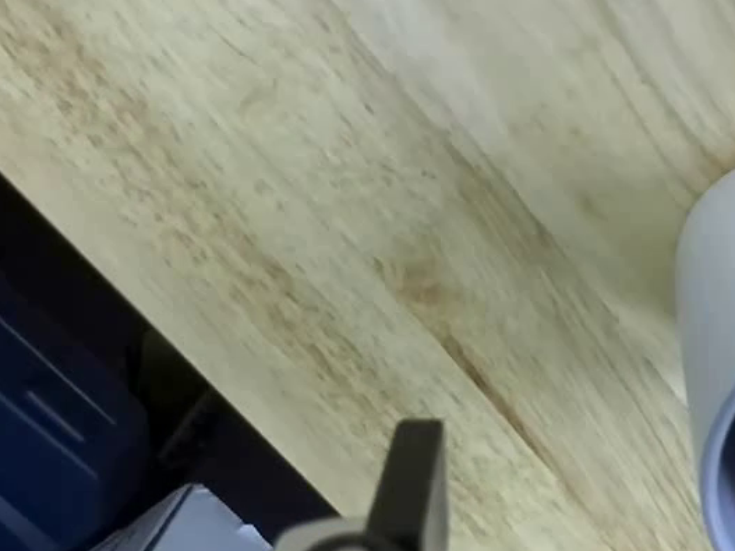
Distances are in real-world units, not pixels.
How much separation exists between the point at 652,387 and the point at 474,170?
3.63 inches

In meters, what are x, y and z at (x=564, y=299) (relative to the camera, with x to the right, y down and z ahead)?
(0.062, 0.007, 0.320)

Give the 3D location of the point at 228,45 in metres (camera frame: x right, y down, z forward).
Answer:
(-0.039, -0.066, 0.310)

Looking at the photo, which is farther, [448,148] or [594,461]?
[594,461]

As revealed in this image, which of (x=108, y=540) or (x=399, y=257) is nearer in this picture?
(x=399, y=257)

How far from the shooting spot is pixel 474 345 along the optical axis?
331 mm

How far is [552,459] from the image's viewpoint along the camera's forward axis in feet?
1.121

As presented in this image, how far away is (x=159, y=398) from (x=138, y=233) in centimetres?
83.3

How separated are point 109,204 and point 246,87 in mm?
59

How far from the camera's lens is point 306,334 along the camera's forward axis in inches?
13.39

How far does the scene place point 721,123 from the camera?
11.47 inches

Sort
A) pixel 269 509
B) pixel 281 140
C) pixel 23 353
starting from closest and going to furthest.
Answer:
1. pixel 281 140
2. pixel 23 353
3. pixel 269 509

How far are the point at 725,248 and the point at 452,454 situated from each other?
0.137 m

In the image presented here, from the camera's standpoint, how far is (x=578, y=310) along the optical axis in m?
0.320

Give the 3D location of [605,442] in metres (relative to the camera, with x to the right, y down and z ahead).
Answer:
(0.080, 0.057, 0.336)

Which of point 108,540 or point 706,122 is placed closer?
point 706,122

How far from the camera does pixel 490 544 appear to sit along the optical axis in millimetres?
358

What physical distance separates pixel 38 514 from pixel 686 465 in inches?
17.87

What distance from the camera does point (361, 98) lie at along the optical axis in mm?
308

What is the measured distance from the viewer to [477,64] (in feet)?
0.978

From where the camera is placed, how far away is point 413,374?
0.339 metres

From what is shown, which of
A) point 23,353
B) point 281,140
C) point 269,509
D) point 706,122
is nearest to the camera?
point 706,122

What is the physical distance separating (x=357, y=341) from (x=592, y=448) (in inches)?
3.41
